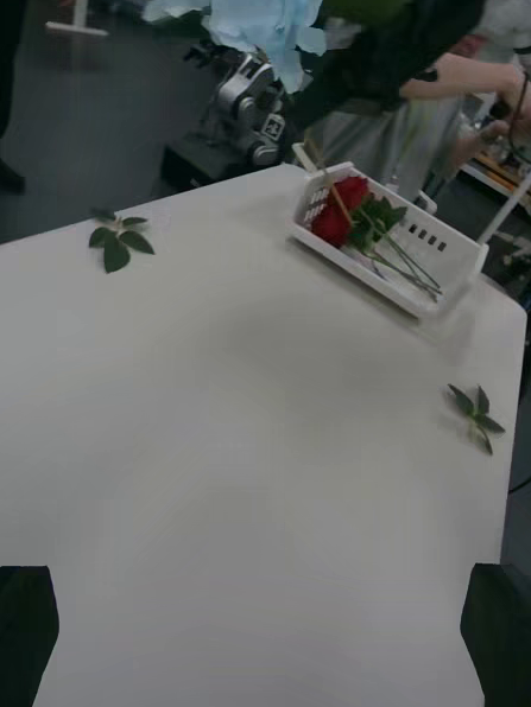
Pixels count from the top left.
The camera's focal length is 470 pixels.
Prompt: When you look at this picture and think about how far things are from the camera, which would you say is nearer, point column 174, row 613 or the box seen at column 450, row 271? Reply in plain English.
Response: Comparing point column 174, row 613 with the box seen at column 450, row 271, the nearer to the camera is point column 174, row 613.

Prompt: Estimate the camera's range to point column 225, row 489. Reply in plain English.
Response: As far as I can tell, point column 225, row 489 is 0.472m from the camera.

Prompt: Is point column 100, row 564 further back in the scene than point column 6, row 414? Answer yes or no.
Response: No

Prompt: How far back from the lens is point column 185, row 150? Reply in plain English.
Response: Point column 185, row 150 sits 2.650m from the camera.

